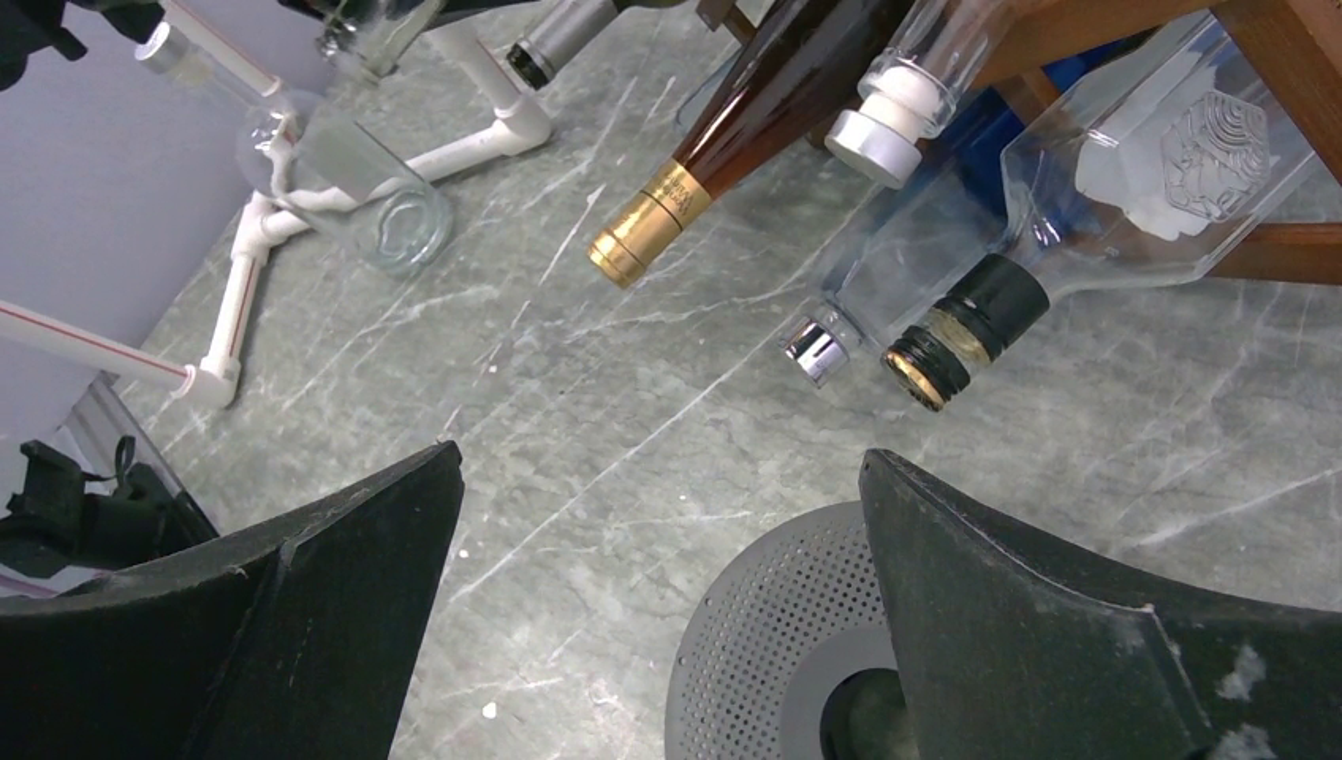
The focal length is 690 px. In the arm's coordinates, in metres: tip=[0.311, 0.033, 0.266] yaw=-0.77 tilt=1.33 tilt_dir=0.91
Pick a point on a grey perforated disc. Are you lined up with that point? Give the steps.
Grey perforated disc: pixel (785, 634)
Where the gripper would land if lowered straight down: (848, 583)
Gap right in the picture ≈ -0.032 m
Gap up in the picture ≈ -0.020 m
Picture right, in the arm's axes = (cos(yaw), sin(yaw)) = (cos(-0.77), sin(-0.77)) = (0.718, -0.696)
Picture up, in the arm's axes = (-sin(yaw), cos(yaw)) = (0.696, 0.718)
Move = gap right · picture right + gap up · picture up = -0.032 · (0.718, -0.696) + (-0.020) · (0.696, 0.718) = (-0.037, 0.008) m
Target = tip + move = (0.311, 0.033) + (-0.037, 0.008) = (0.274, 0.041) m
Distance to move = √((-0.037)² + 0.008²) = 0.038 m
Lined up (within 0.02 m)? 0.038 ≥ 0.02, so no
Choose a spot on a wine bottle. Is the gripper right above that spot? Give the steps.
Wine bottle: pixel (1152, 165)
Where the gripper would land if lowered straight down: (848, 583)
Gap right in the picture ≈ 0.130 m
Gap up in the picture ≈ 0.105 m
Picture right, in the arm's axes = (cos(yaw), sin(yaw)) = (cos(-0.77), sin(-0.77)) = (0.718, -0.696)
Picture up, in the arm's axes = (-sin(yaw), cos(yaw)) = (0.696, 0.718)
Move = gap right · picture right + gap up · picture up = 0.130 · (0.718, -0.696) + 0.105 · (0.696, 0.718) = (0.166, -0.015) m
Target = tip + move = (0.311, 0.033) + (0.166, -0.015) = (0.477, 0.018) m
Distance to move = √(0.166² + (-0.015)²) = 0.167 m
Lined up (within 0.02 m)? 0.167 ≥ 0.02, so no
